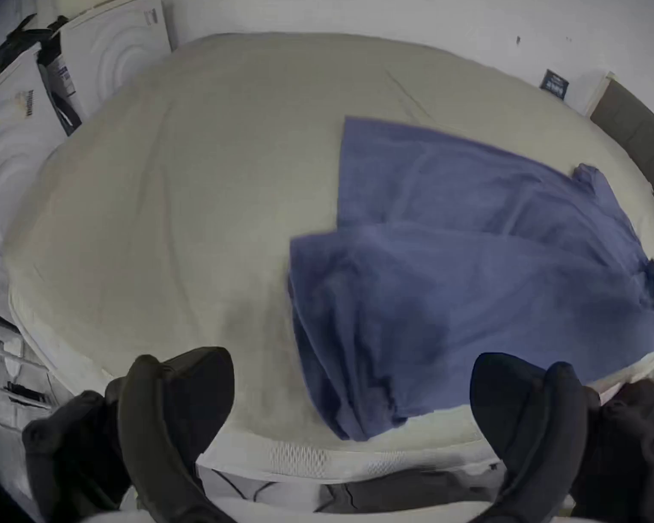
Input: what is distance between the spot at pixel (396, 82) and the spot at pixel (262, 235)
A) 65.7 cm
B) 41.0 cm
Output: B) 41.0 cm
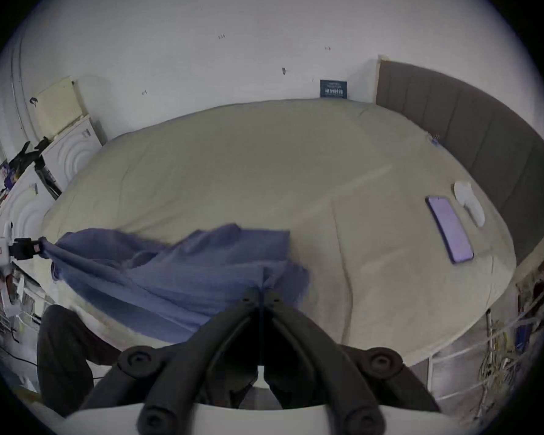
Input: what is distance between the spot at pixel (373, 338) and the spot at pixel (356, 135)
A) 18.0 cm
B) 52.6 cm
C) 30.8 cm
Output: B) 52.6 cm
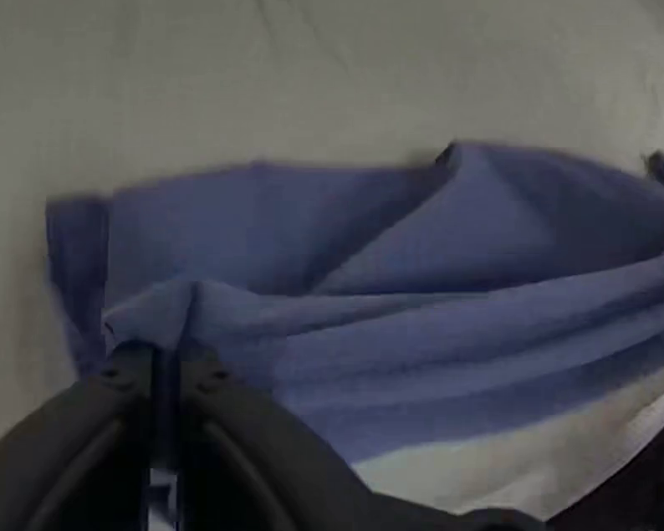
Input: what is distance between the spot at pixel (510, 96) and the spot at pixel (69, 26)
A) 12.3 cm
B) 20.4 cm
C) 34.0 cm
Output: C) 34.0 cm
